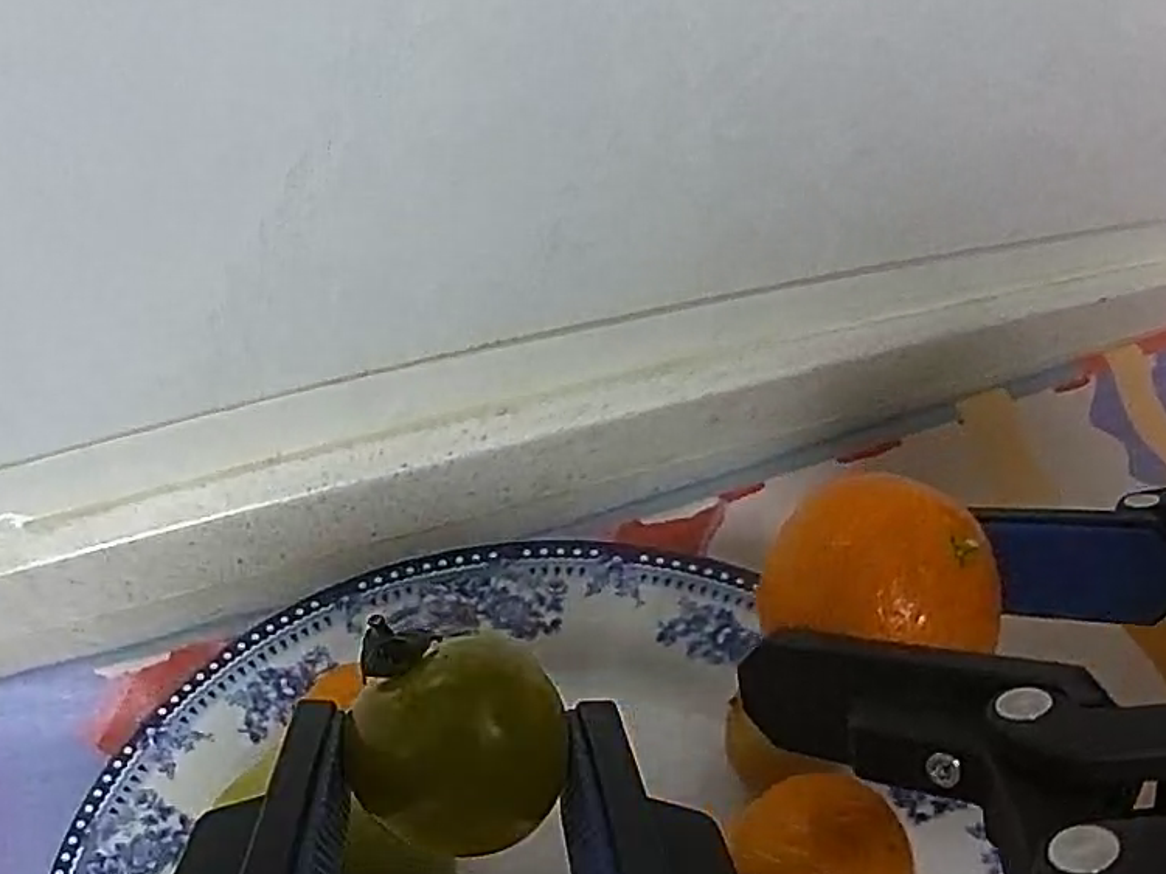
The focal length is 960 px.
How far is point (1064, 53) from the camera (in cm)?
22.9
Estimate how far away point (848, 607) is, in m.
0.130
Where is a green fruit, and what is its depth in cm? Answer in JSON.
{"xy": [461, 745], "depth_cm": 10.6}
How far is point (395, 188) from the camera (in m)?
0.199
